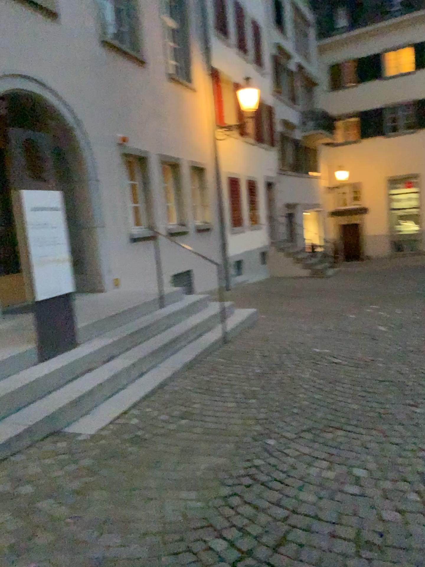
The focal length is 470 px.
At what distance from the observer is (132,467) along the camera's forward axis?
2871mm

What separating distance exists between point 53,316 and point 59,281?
322mm

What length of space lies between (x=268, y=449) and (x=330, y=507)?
0.71 meters

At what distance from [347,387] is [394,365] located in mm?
832

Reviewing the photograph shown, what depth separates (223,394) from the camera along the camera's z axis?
413cm

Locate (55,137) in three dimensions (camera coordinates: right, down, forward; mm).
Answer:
(-1476, -1322, 4457)

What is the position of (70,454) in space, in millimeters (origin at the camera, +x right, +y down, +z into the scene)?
(-912, 1145, 3055)

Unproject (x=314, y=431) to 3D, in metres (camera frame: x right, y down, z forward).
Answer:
(0.72, 1.09, 3.32)

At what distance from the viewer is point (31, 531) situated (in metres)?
2.22

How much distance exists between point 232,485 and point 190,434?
0.74 m

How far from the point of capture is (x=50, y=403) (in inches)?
141

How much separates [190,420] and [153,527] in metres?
1.31

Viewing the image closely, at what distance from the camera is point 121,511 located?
240cm

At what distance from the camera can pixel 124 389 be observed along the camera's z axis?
4152 millimetres

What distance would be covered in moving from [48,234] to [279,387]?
2486mm

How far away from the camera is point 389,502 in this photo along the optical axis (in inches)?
96.0

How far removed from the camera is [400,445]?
3088 mm

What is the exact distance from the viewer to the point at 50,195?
429 cm
